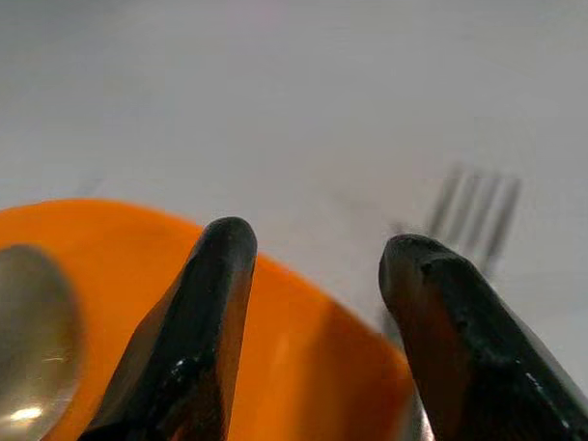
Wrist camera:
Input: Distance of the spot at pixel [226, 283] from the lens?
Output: 7.0 cm
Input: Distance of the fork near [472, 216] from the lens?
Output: 17.5 cm
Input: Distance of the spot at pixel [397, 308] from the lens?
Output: 9.3 cm
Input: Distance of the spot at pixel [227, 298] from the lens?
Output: 6.8 cm
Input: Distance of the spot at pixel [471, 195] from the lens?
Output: 18.6 cm
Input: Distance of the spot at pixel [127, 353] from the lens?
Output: 6.2 cm
